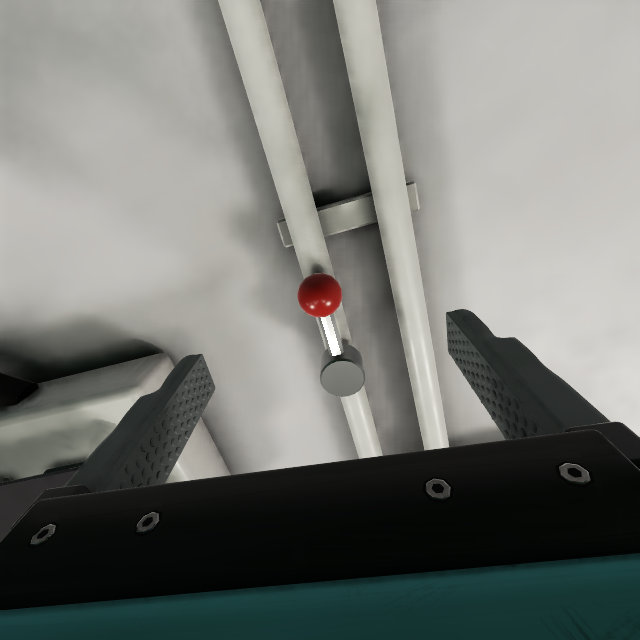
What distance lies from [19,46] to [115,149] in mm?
76

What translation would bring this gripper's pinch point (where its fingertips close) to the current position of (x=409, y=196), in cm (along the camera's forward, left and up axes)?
(7.6, -6.0, 9.9)

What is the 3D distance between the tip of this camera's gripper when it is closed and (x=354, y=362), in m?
0.08

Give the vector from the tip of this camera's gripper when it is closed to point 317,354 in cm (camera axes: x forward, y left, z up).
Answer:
(14.5, 0.4, -1.6)

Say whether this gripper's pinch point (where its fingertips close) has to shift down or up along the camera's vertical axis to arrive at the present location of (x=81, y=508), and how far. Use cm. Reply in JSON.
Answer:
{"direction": "down", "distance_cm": 2.2}

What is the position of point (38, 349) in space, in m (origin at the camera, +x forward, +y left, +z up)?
(0.303, 0.256, -0.027)

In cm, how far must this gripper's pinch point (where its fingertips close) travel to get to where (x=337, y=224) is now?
11.9

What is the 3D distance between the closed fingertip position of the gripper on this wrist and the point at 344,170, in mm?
148

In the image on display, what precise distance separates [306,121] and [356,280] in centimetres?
11.7

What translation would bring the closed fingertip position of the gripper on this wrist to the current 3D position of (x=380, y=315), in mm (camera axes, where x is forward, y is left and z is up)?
(129, -49, 18)

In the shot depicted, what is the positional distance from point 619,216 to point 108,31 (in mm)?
368

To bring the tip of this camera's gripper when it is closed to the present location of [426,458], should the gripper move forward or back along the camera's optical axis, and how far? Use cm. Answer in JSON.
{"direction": "back", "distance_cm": 9.2}

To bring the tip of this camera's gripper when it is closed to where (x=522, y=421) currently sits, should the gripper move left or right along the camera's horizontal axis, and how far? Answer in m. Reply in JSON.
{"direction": "right", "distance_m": 0.050}

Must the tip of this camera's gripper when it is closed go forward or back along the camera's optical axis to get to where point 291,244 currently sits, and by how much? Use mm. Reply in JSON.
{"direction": "forward", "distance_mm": 92}

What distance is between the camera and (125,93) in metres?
0.22

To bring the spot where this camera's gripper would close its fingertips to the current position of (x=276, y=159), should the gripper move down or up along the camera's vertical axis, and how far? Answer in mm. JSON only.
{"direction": "up", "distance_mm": 112}

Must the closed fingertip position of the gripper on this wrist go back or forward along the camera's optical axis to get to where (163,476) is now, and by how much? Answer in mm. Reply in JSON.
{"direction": "back", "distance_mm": 41}

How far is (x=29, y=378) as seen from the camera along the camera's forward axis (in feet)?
1.04

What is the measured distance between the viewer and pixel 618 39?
0.667 ft

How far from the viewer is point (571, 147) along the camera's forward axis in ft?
0.74
